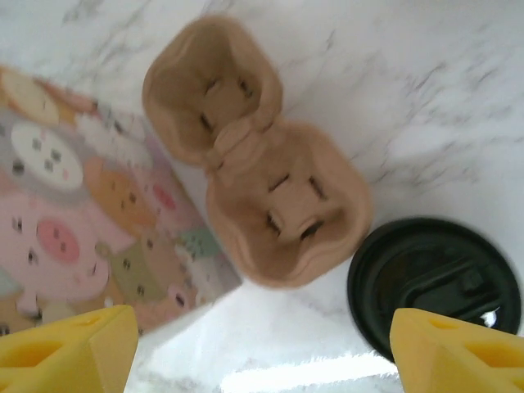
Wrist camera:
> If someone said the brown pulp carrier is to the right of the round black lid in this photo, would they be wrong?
yes
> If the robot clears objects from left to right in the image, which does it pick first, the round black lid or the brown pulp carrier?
the brown pulp carrier
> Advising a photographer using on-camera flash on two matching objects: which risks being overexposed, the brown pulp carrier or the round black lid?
the round black lid
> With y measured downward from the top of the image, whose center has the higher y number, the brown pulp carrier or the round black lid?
the round black lid
